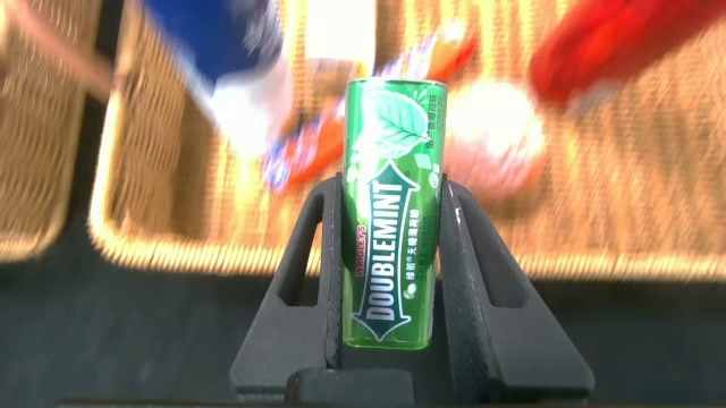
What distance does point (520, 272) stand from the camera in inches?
3.33

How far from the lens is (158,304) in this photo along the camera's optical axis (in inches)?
9.50

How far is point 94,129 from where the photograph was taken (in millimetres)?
262

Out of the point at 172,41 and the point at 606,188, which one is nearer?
the point at 172,41

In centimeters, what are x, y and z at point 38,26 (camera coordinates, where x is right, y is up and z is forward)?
(-14.0, 7.9, 15.9)

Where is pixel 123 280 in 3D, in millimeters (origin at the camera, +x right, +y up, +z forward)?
(-159, -49, 245)

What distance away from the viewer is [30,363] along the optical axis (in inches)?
9.25

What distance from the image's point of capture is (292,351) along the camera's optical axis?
0.070 metres

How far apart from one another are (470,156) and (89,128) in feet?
0.863

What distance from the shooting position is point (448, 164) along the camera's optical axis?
0.213 metres

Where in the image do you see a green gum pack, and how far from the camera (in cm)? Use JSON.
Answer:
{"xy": [390, 215], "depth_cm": 10.6}

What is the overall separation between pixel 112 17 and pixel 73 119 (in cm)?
9.0

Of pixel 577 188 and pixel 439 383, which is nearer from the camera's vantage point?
pixel 439 383

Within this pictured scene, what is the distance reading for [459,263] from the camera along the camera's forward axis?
3.63 inches

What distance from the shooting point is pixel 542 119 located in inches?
10.43

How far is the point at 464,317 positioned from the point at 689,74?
0.318m

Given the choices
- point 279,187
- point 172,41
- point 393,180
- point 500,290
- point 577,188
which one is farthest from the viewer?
point 577,188

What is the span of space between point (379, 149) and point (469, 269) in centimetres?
4.2
